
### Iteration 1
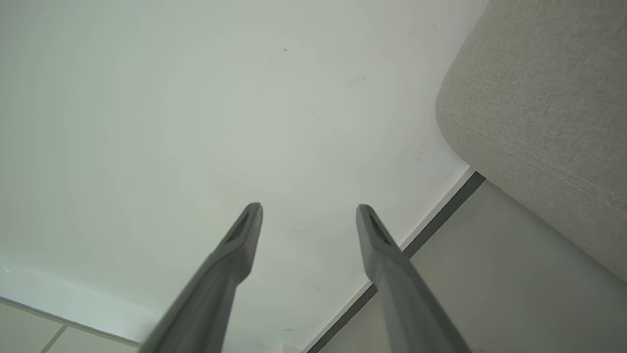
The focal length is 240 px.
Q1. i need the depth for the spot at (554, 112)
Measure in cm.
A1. approx. 19.3cm

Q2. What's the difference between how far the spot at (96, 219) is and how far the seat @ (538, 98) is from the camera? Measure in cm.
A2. approx. 50.4cm

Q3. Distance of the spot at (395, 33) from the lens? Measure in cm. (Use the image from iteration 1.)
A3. approx. 47.1cm

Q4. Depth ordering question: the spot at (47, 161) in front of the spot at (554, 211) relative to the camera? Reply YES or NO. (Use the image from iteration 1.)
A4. NO


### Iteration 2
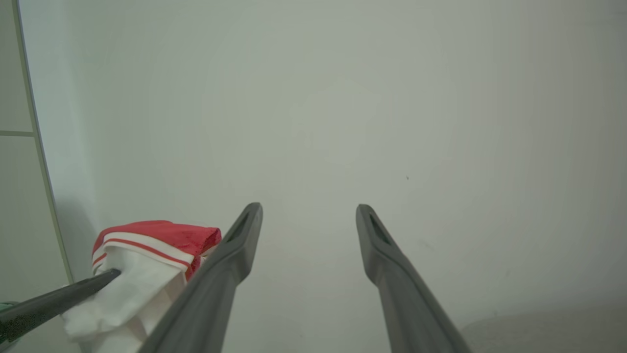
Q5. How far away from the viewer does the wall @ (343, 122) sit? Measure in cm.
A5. approx. 56.6cm

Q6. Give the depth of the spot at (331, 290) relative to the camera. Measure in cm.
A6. approx. 64.1cm

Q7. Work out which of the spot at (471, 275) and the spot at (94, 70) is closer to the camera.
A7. the spot at (471, 275)

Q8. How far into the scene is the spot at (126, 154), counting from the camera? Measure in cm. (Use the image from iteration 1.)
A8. approx. 60.7cm

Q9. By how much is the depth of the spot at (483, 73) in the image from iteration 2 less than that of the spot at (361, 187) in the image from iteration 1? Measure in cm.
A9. 18.0cm

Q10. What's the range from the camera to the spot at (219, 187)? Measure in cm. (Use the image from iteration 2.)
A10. approx. 69.0cm

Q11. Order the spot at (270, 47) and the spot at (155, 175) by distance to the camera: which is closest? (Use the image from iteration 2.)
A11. the spot at (270, 47)

